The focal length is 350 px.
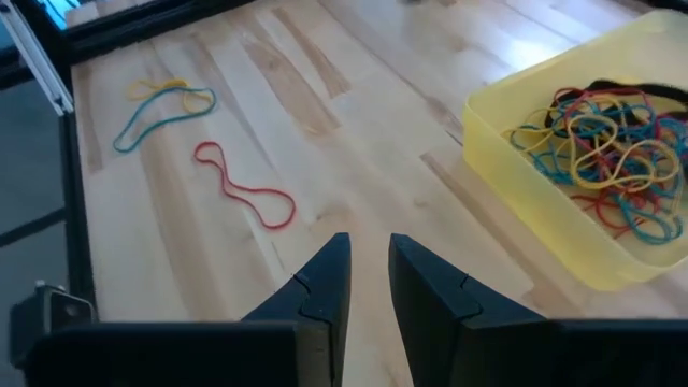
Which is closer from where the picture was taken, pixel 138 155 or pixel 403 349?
pixel 403 349

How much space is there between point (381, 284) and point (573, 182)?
19.3cm

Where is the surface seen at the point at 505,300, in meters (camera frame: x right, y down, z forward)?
(0.031, 0.020, 0.066)

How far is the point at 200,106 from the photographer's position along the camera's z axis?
42.3cm

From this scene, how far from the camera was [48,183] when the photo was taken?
373 mm

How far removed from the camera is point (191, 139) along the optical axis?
1.288 ft

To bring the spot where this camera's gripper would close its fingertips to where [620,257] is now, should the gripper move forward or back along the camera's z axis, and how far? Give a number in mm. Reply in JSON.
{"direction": "forward", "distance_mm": 99}

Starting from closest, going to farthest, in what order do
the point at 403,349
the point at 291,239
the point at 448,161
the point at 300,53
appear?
1. the point at 403,349
2. the point at 291,239
3. the point at 448,161
4. the point at 300,53

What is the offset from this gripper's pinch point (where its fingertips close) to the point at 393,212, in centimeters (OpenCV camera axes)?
(3.6, -0.1, 20.7)

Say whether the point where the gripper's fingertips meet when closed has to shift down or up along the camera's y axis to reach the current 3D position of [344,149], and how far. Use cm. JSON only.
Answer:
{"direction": "up", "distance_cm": 6.2}

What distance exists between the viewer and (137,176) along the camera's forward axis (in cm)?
36.8

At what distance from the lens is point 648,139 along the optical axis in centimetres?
29.5

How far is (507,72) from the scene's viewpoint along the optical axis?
40.9 cm

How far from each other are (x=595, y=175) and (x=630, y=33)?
0.167 meters

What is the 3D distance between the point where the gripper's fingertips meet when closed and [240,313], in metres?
0.205

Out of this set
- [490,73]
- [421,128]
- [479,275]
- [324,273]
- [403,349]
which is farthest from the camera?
[490,73]

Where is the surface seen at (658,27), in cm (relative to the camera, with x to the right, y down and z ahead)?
(32.3, -16.8, 35.5)

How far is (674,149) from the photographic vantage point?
0.290m

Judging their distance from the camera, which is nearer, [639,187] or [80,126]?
[639,187]

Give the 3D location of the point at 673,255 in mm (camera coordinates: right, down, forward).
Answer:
(255, 49, 267)

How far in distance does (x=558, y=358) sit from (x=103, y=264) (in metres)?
0.367

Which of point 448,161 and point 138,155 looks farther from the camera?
point 138,155

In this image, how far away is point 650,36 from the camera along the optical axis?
0.362m

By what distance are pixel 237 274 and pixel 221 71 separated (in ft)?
0.957

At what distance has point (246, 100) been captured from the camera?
0.422m

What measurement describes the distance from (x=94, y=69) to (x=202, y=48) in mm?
156

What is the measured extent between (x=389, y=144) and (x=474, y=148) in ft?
0.284
